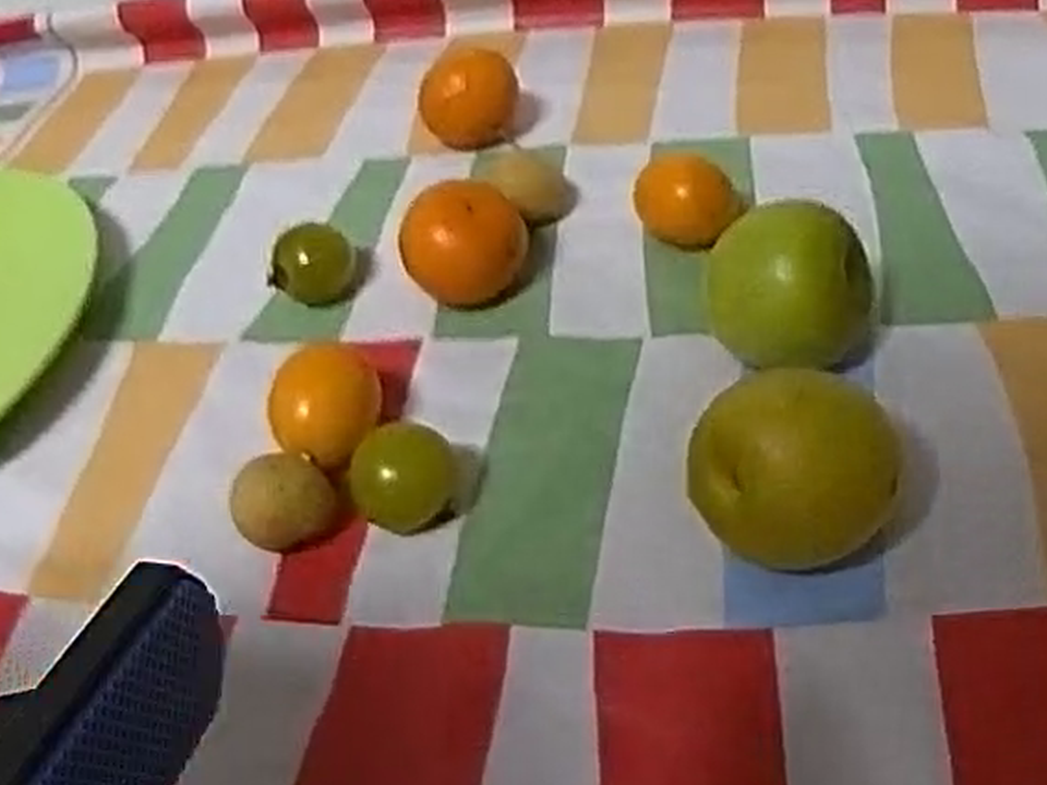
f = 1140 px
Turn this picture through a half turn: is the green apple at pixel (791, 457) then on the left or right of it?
Left
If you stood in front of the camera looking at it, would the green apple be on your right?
No
